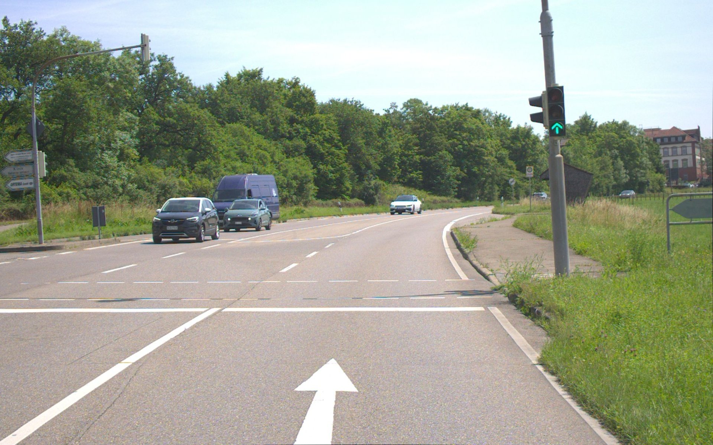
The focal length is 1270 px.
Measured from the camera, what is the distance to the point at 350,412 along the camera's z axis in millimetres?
8938

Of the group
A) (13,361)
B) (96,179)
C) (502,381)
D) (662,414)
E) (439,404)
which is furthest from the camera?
(96,179)

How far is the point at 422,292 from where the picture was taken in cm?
2008

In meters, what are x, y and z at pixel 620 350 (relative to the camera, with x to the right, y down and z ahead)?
(2.31, 1.15, 11.03)

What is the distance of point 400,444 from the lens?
7827 mm

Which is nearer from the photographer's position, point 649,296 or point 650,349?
point 650,349

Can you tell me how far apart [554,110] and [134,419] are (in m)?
13.4

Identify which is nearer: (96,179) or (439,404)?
(439,404)

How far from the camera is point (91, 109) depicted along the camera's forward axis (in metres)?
75.7

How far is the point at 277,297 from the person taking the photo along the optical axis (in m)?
19.1

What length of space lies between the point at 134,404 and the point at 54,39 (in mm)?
70181

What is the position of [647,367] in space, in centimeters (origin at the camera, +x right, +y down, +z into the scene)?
(219, 111, 948)

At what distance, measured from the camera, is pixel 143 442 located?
8.00 meters

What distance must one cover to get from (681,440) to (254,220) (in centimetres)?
5090

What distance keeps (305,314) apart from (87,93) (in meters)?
61.8

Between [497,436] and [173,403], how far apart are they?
2.54 m

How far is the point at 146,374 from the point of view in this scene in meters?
10.8

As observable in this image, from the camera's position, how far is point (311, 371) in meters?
11.0

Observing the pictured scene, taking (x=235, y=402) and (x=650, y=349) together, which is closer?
(x=235, y=402)

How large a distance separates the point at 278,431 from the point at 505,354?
4.44 metres

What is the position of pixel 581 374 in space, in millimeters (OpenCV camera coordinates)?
(1811, 1242, 10146)

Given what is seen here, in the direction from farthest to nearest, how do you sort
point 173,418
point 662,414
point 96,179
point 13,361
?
point 96,179
point 13,361
point 173,418
point 662,414

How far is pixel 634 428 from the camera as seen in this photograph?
311 inches
